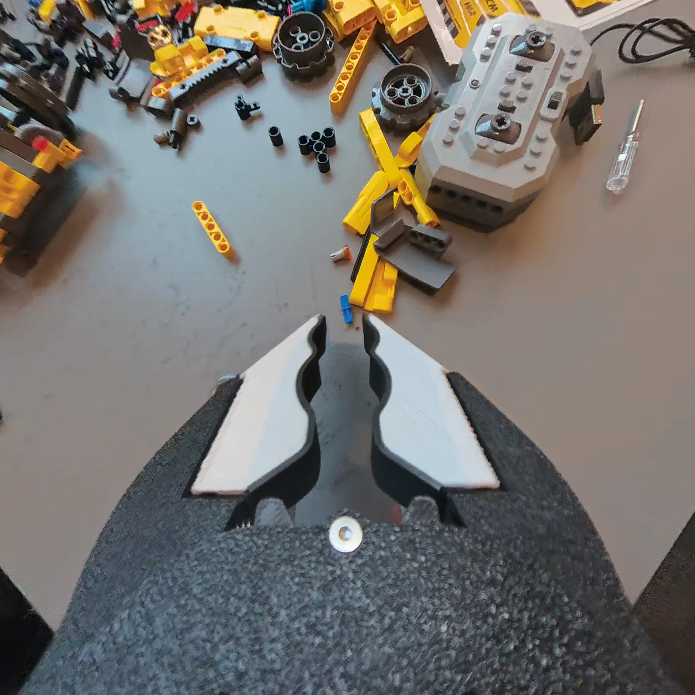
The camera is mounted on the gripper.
| the spot at pixel [417, 77] ↔ the spot at pixel [562, 90] distance (centimetres) | 8.1 |
| the spot at pixel [55, 241] to the spot at pixel [227, 614] depth separation (centimetres) | 14.6 |
| the spot at pixel [365, 177] rearward offset from the spot at pixel [270, 397] (centimetres) | 9.4 |
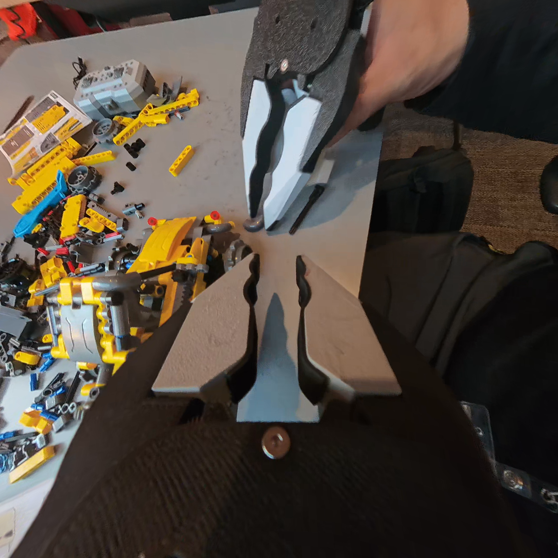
| the spot at pixel [512, 507] ↔ the spot at pixel [421, 332] distance (centimetres) | 14.1 |
| the spot at pixel [442, 208] to the spot at pixel [421, 332] depth separation (centimetres) | 23.9 |
